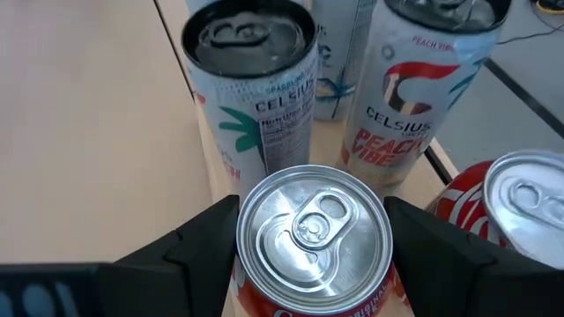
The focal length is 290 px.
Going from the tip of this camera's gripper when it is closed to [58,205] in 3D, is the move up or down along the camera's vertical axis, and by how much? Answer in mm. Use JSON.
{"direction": "down", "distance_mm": 29}

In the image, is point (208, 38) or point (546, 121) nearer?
point (208, 38)

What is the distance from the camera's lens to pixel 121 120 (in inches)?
13.82

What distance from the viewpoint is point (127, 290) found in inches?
1.66

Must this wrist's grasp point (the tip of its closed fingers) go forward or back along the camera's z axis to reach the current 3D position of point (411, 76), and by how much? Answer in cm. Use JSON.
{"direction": "forward", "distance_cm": 2.3}

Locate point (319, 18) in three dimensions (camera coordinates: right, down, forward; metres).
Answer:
(0.024, -0.099, 0.199)

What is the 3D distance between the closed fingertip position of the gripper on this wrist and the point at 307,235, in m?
0.017

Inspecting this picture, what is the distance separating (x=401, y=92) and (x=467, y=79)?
30mm

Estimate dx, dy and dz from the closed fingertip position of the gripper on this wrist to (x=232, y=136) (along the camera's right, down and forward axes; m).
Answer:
(-0.035, -0.029, 0.022)

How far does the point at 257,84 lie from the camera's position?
0.345ft

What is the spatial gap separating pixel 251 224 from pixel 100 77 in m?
0.408

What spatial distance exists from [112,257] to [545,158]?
0.322 metres

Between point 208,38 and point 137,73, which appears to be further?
point 137,73

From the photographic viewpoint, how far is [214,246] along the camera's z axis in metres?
0.077

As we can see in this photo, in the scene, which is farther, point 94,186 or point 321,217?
point 94,186

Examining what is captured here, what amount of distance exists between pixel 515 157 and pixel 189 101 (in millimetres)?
339

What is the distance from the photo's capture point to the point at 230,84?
0.344ft

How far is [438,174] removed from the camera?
0.885ft

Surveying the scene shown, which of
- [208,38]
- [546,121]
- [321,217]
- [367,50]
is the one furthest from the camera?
[546,121]

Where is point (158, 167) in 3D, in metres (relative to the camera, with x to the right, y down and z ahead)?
(-0.140, 0.009, 0.315)

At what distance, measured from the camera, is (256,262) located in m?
0.089

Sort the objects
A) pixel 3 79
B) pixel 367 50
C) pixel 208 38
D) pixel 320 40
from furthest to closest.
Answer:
pixel 3 79
pixel 320 40
pixel 367 50
pixel 208 38

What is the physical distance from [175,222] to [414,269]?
24.9cm

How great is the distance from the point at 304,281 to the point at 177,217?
230mm

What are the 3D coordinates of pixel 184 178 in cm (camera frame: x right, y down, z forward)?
(-10.8, 2.0, 30.8)

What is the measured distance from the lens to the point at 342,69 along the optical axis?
0.748 ft

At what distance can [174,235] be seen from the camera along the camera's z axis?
7.1 cm
